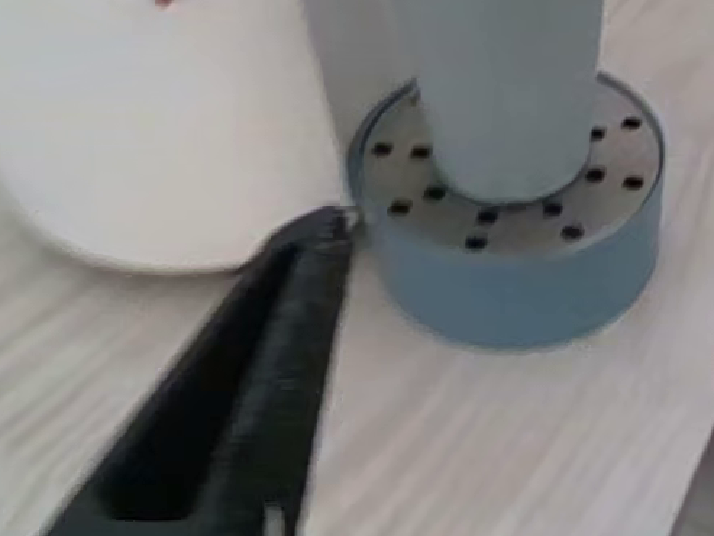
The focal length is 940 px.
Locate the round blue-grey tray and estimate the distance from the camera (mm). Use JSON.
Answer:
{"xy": [513, 271], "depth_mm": 330}

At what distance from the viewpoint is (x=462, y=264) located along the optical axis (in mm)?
332

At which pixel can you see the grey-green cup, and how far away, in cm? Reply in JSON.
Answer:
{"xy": [496, 2], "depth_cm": 27.7}

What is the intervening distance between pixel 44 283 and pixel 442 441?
19.5cm

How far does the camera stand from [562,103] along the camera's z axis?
1.038ft

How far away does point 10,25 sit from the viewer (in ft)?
1.059

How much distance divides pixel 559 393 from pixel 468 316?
0.044 meters

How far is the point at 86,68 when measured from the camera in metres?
0.329

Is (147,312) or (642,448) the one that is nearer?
(642,448)

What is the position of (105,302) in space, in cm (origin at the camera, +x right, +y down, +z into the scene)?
(-10.2, 1.4, 41.6)

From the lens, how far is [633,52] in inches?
18.82

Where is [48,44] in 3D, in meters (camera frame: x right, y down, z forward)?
(-0.097, -0.072, 0.324)

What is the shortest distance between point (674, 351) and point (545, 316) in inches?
2.05

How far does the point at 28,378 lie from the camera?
393mm

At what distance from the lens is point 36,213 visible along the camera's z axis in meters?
0.405

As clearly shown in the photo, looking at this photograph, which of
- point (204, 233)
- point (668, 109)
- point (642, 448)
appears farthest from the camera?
point (668, 109)

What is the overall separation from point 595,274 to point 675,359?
46 millimetres

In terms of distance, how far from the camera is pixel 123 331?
0.404 meters

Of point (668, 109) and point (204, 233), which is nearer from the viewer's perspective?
point (204, 233)
